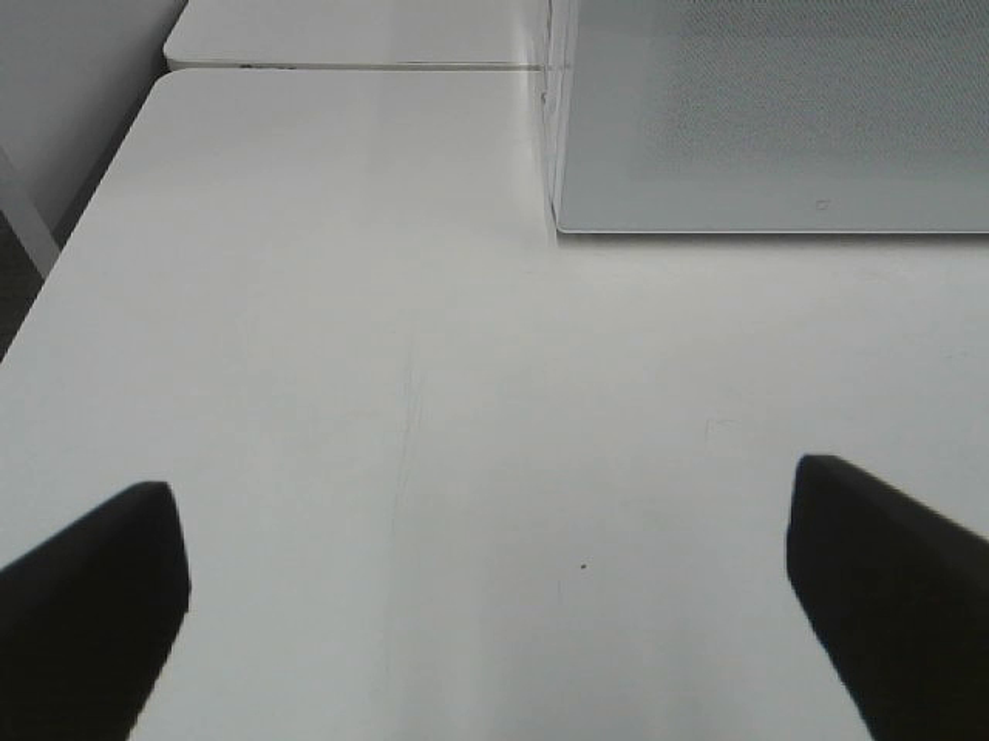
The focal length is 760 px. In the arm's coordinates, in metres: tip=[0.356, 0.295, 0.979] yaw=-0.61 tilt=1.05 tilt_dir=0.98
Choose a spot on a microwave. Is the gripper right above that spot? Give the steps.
Microwave: at (699, 115)
Where the gripper would land: below the picture
Gap right in the picture: about 0.118 m
Gap up in the picture: about 0.329 m
Picture right, in the arm's axes = (cos(yaw), sin(yaw)) = (cos(-0.61), sin(-0.61)) = (0.820, -0.573)
Picture up, in the arm's axes = (-sin(yaw), cos(yaw)) = (0.573, 0.820)
Move = gap right * picture right + gap up * picture up = 0.118 * (0.820, -0.573) + 0.329 * (0.573, 0.820) = (0.285, 0.202) m
New position = tip + move = (0.356, 0.295) + (0.285, 0.202) = (0.641, 0.497) m
Distance to move = sqrt(0.285^2 + 0.202^2) = 0.349 m
Lined up (within 0.02 m)? 0.349 >= 0.02, so no
